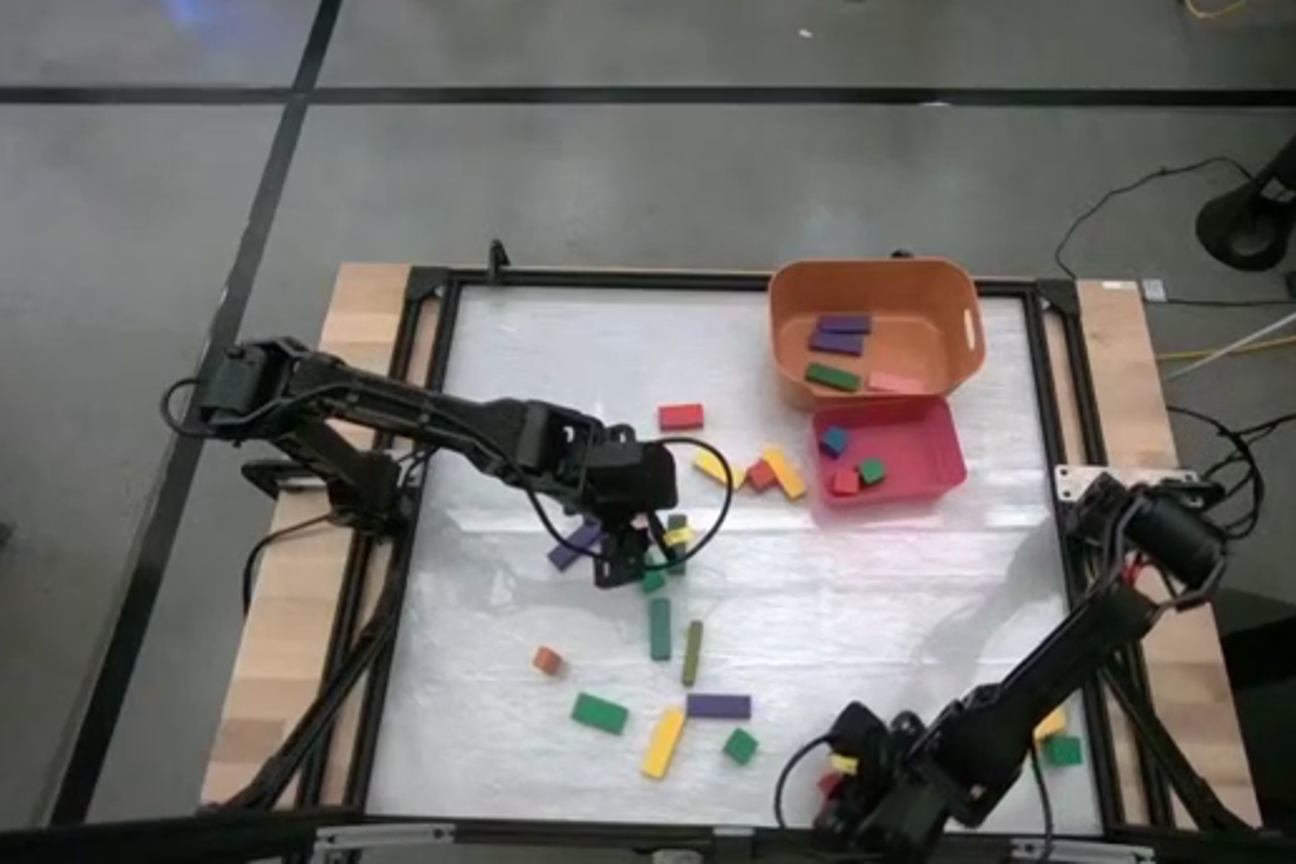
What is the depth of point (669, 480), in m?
0.776
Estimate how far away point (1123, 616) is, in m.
0.639
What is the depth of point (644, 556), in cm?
83.8
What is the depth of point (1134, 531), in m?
0.674
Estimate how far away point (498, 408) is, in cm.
71.5
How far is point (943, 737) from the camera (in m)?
0.713
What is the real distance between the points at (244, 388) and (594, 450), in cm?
30.0
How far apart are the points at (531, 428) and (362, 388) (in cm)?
14.3
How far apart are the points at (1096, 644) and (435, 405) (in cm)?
59.0
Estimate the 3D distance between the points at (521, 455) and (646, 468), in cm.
11.3
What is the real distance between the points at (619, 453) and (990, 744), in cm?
41.7
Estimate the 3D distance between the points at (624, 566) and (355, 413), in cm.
30.5
